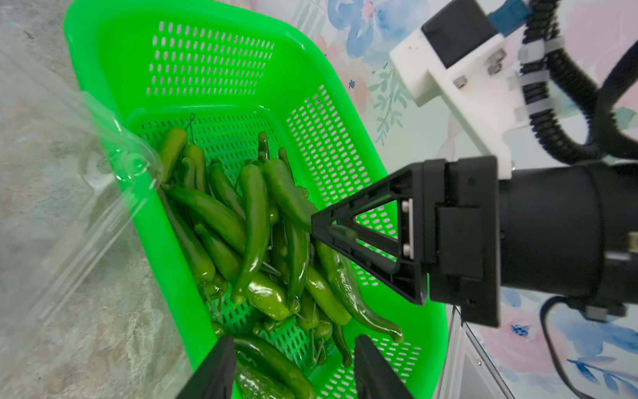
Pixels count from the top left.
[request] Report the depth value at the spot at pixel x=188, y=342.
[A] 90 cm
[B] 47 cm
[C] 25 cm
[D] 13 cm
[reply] D
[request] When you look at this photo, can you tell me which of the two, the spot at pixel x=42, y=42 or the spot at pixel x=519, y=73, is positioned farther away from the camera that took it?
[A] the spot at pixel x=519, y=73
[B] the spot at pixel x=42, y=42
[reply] B
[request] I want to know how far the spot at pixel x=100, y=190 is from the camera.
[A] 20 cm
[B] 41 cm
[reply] A
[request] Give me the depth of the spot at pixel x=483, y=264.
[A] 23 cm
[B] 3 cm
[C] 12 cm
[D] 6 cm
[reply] C
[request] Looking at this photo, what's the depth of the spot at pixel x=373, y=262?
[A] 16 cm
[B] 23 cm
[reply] A
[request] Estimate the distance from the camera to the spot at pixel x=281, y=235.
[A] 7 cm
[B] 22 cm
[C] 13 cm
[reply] B
